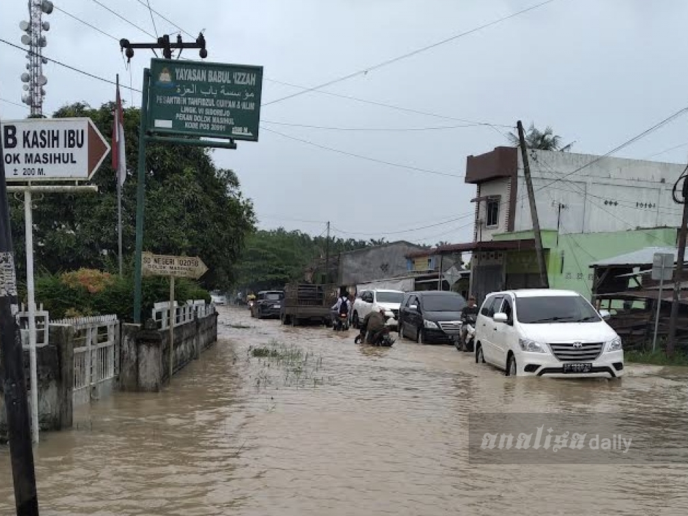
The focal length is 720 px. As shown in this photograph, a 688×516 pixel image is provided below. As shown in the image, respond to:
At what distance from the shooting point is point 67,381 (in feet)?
25.0

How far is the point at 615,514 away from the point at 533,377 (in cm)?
702

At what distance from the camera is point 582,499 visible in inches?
222

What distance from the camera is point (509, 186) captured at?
3466 cm

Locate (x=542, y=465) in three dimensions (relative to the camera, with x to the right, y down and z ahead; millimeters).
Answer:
(1825, 1901, 6681)

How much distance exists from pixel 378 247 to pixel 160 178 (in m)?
41.3

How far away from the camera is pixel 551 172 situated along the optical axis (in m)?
35.9

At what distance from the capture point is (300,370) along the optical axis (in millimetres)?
13860

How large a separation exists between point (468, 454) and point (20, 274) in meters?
20.9

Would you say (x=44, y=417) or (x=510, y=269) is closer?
(x=44, y=417)

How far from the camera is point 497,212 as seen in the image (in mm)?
35810

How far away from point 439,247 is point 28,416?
104ft

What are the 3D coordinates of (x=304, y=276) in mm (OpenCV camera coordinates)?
(-4076, 1896, 74175)

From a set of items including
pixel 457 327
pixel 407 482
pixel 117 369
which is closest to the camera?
pixel 407 482

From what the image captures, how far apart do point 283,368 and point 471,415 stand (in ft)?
18.4

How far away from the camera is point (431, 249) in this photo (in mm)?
37365

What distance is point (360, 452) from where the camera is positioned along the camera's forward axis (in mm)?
7115

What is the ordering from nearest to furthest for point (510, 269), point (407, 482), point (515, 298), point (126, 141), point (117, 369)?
point (407, 482)
point (117, 369)
point (515, 298)
point (126, 141)
point (510, 269)

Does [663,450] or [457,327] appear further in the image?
[457,327]

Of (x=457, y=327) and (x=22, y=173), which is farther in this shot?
(x=457, y=327)

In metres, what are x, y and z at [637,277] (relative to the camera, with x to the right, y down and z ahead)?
(9.41, 0.64, 23.43)

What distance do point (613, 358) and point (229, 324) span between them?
24.1 meters

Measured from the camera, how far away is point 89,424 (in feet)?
26.8
